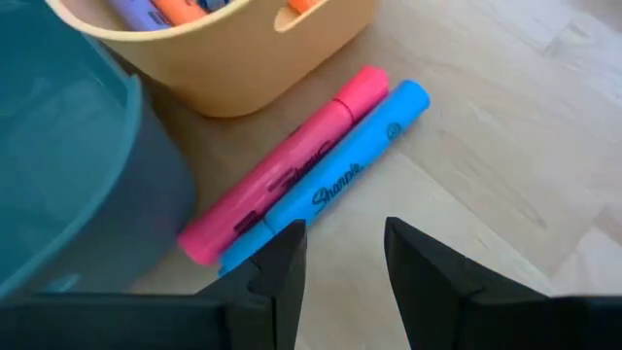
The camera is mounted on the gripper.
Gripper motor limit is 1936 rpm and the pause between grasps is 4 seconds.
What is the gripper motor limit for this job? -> The gripper motor limit is 1936 rpm.
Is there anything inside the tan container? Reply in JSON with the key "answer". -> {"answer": "yes"}
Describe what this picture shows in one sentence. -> Two highlighter-style markers, one pink and one blue, lie side by side on a light wood-look surface next to a teal container and a tan container, with black gripper fingers at the bottom.
How wide is the pink marker near (291, 159) from the gripper's point of view (centimetres)? -> 1.7 cm
Quick check: how far is the blue marker near (334, 180) from the pink marker near (291, 159) (centimetres)? -> 2.3 cm
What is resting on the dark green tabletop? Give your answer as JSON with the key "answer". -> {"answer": "The surface is not dark green; it is a light, wood-look surface, and two markers and two containers are resting on it."}
